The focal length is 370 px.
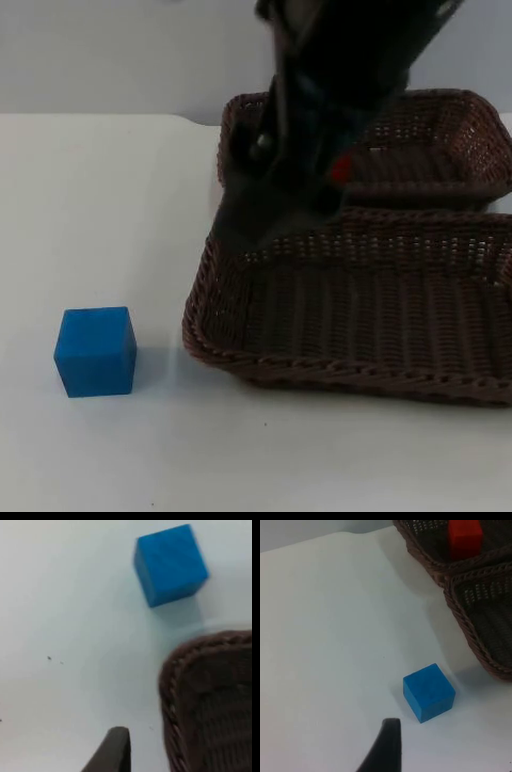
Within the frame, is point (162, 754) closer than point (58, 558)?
Yes

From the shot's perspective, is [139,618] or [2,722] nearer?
[2,722]

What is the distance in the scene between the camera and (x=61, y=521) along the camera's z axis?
35.6 cm

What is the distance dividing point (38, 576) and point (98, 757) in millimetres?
277

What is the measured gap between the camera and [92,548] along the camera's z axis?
1.161ft

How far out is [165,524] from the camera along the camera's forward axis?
0.365 meters

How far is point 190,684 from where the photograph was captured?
0.995ft

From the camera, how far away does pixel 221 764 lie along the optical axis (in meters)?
0.311

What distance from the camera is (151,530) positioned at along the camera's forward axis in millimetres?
362

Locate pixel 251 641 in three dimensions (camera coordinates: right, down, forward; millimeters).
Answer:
(98, -3, 283)

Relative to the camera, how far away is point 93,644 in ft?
1.107

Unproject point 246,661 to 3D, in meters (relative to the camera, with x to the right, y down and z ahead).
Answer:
(0.101, 0.013, 0.304)

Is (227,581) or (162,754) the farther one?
(227,581)

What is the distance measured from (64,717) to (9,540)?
0.553 ft

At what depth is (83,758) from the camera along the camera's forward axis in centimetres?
31.8

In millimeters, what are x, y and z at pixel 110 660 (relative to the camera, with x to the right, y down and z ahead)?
(-14, 13, 336)

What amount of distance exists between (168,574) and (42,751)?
0.598 feet

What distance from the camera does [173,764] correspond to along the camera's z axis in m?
0.265

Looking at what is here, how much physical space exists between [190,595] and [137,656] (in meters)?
0.077

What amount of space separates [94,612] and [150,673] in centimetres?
7.6

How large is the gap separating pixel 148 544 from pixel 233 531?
0.113 meters
